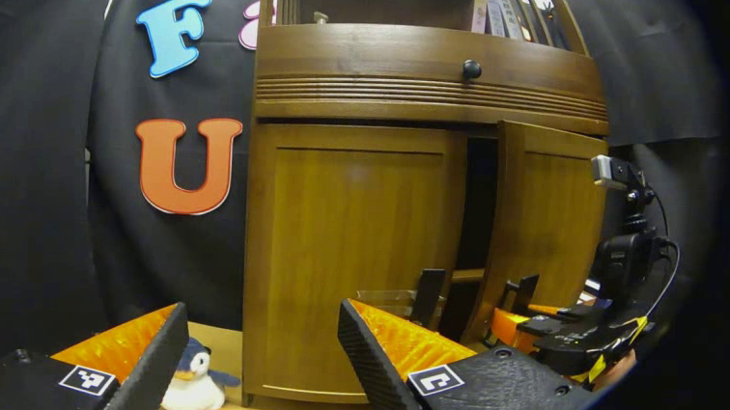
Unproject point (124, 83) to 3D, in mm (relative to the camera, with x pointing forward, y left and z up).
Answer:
(570, 618, 363)

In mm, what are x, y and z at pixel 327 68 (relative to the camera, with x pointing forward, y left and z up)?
(313, 34, 171)

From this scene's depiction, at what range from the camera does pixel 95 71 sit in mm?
531

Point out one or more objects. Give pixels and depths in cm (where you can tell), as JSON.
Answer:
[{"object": "dark knob", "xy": [471, 69]}, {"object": "plush penguin", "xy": [194, 393]}, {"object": "black handle", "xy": [427, 293]}, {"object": "wooden shoe cabinet", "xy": [420, 91], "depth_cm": 33.6}]

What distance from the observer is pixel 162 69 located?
59.6 cm

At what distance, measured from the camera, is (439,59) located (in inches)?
13.17

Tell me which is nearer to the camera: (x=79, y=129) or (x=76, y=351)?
(x=76, y=351)

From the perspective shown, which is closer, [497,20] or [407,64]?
[407,64]

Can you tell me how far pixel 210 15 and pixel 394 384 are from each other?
2.983 feet

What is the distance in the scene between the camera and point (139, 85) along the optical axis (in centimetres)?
58.6

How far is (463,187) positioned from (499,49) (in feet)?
0.72

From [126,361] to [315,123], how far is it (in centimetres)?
31.4

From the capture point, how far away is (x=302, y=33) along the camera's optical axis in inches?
11.92

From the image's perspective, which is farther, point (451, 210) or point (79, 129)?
point (79, 129)

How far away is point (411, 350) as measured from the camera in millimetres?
101

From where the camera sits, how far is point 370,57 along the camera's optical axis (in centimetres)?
31.9

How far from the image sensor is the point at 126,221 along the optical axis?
63.5 cm

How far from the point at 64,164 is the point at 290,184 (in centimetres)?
67.8
